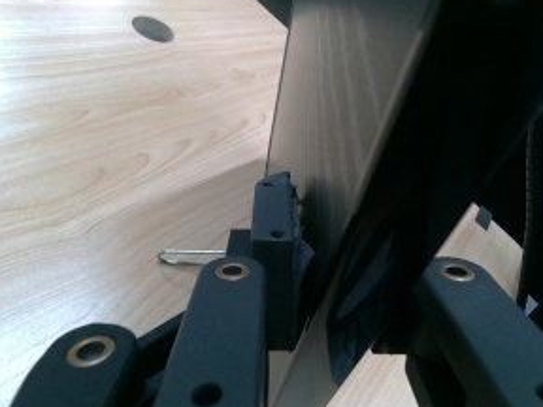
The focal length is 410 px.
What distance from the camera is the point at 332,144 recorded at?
0.082 meters

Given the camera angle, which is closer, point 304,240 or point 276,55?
point 304,240

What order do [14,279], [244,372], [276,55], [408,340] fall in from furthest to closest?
[276,55] → [14,279] → [408,340] → [244,372]

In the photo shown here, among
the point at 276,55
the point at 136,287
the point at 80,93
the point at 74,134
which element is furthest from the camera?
the point at 276,55

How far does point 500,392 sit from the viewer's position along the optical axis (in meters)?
0.050

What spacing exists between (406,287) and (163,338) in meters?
0.043

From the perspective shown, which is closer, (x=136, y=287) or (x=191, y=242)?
(x=136, y=287)

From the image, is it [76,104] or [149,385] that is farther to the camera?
[76,104]

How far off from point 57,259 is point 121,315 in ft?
0.184

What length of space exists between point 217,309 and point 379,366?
0.302 m

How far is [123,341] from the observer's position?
2.45 inches

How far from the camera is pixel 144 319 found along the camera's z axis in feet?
0.875

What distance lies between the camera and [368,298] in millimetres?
74

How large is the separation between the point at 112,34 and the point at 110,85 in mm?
87

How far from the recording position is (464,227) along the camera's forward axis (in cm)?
51.4

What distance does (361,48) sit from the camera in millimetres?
68

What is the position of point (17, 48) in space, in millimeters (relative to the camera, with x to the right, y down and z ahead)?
(-226, -138, 365)

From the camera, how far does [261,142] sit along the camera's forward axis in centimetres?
43.9

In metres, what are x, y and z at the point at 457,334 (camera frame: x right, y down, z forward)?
(0.028, 0.020, 0.061)

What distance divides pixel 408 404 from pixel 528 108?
1.073ft

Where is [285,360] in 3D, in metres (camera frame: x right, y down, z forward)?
(0.003, 0.038, 0.098)

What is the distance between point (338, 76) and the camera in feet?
0.274

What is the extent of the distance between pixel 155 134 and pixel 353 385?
26.9cm
